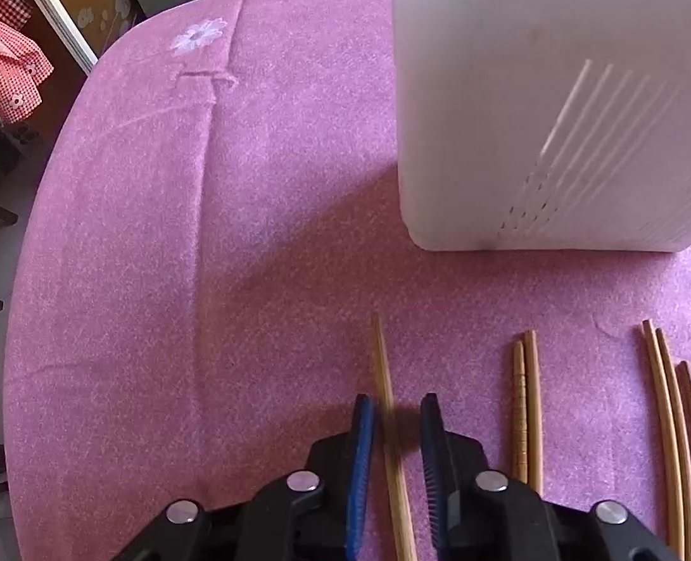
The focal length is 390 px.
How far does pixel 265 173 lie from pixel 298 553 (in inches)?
5.73

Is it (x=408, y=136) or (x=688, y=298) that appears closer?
(x=408, y=136)

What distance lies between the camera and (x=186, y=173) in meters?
0.173

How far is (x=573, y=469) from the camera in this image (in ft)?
0.356

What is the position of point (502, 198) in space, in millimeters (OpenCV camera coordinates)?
(42, -23, 99)

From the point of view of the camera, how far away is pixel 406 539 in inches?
4.28

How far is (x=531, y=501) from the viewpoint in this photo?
6.3 cm

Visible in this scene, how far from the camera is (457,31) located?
0.161 feet

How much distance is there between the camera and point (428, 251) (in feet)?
0.467

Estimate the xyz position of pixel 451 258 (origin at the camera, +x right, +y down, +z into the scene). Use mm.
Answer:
(39, -9, 140)

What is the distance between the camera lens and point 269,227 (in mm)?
155

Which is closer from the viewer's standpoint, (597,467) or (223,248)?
(597,467)

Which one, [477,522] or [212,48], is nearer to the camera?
[477,522]

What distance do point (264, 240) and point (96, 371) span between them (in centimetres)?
9.7

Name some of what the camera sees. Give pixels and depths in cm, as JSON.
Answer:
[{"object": "single chopstick", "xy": [398, 480], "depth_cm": 11.6}, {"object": "white utensil holder", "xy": [588, 87], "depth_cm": 5.5}, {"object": "purple tablecloth", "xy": [176, 277], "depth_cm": 15.4}]

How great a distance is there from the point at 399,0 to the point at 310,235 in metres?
0.107

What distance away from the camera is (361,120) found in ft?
0.551

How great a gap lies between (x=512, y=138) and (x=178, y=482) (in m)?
0.155
